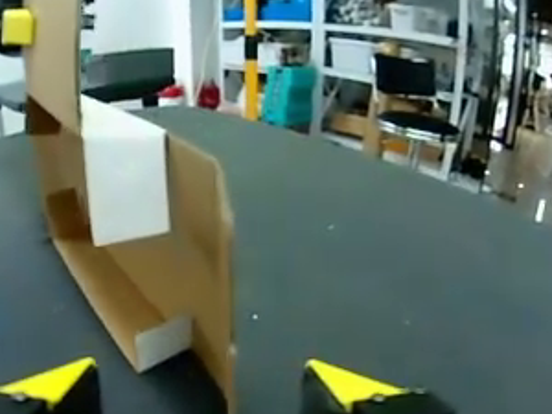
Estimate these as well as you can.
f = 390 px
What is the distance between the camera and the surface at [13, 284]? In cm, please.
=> 25.5 centimeters.
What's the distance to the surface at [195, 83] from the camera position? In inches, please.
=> 143.6 inches.
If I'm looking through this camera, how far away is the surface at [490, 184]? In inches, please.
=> 103.7 inches.
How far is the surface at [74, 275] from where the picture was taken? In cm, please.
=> 27.6 centimeters.
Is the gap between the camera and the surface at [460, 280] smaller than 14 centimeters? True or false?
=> False.
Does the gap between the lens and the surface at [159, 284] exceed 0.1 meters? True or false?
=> True.
